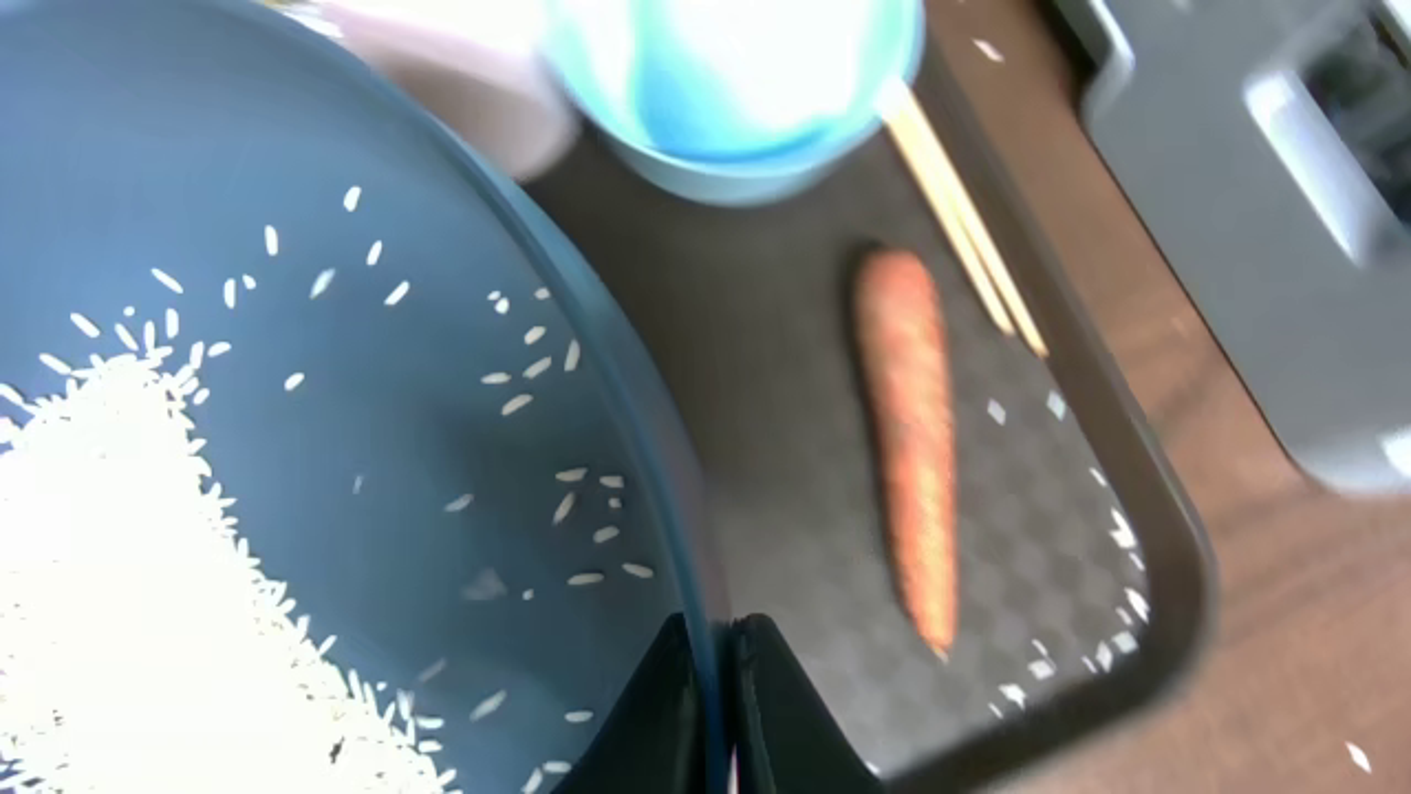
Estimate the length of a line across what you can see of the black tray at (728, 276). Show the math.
True size: about 20.3 cm
Edge pixels: (785, 203), (1056, 746)
Apparent size = sqrt((1056 - 785)^2 + (746 - 203)^2) = 607 px
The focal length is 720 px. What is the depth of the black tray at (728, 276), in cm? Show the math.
Depth = focal length * true size / apparent size = 720 * 20.3 / 607 = 24.1 cm
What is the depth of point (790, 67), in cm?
25.1
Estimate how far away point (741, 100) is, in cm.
25.1
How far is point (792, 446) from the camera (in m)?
0.25
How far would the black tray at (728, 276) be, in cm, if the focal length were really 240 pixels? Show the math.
Depth = focal length * true size / apparent size = 240 * 20.3 / 607 = 8.0 cm
